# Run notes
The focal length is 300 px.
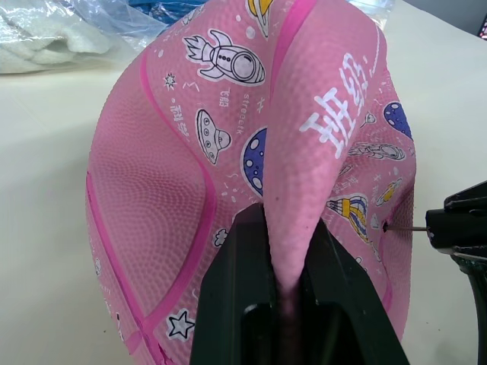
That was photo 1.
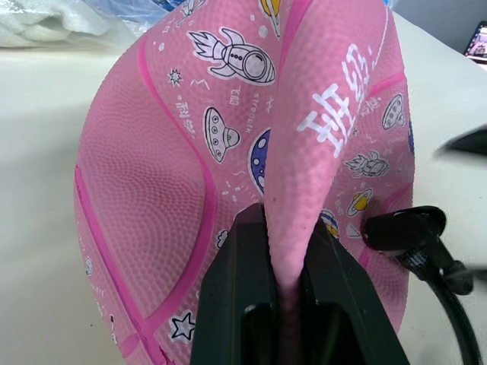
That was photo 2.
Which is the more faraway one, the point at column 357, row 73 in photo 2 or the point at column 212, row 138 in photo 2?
The point at column 212, row 138 in photo 2 is further.
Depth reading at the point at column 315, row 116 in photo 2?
That's 6.1 centimetres.
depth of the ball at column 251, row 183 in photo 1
Maybe 10.6 centimetres.
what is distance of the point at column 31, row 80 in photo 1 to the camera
Close to 27.6 centimetres.
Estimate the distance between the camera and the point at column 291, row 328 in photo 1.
Looks like 6.3 centimetres.
